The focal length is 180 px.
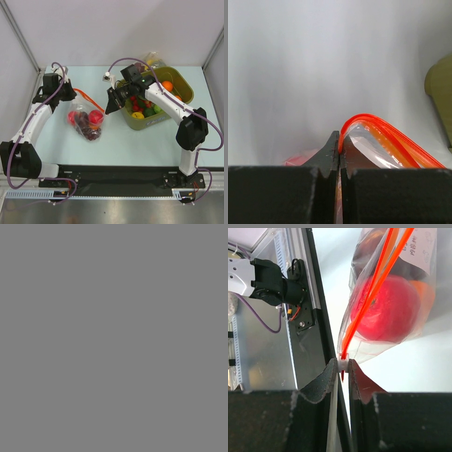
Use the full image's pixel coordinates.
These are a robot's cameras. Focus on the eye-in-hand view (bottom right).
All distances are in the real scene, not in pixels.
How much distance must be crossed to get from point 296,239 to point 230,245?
0.923 feet

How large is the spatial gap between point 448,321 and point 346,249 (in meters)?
0.272

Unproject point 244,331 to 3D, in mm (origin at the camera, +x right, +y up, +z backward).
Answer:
(-363, 31, -689)

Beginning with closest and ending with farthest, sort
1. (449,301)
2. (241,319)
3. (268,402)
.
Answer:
(268,402)
(449,301)
(241,319)

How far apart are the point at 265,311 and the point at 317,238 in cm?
29.0

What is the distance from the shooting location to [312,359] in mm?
472

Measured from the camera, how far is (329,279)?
45.7 centimetres

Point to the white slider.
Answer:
[343,364]

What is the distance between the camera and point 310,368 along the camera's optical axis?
47.7cm

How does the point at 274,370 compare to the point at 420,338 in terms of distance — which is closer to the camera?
the point at 420,338

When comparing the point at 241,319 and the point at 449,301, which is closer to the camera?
the point at 449,301

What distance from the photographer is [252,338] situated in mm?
656

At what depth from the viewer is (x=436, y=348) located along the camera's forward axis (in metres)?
0.309

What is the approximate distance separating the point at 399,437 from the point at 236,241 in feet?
2.639

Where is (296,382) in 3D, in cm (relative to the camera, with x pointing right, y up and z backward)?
(-12.2, -11.8, -51.0)

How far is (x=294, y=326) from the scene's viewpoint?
0.505 metres

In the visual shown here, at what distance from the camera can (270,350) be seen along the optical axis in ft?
1.928

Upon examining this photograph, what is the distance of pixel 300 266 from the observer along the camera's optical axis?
19.05 inches
